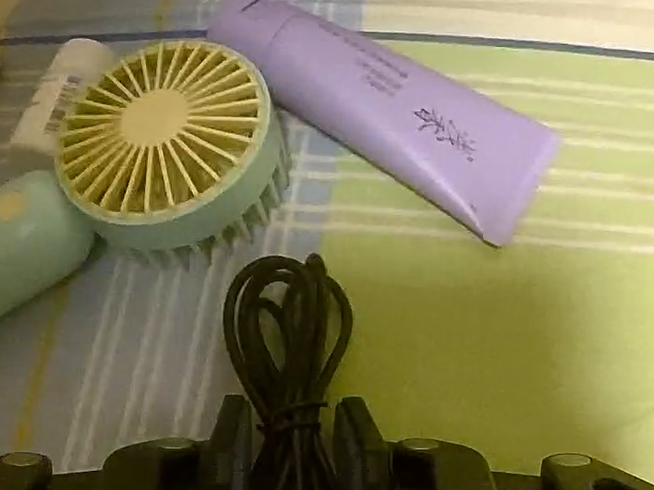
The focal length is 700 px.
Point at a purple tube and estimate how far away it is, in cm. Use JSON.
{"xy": [478, 158], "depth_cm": 19.2}
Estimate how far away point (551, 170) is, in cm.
19.7
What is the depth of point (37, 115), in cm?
20.4
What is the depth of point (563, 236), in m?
0.186
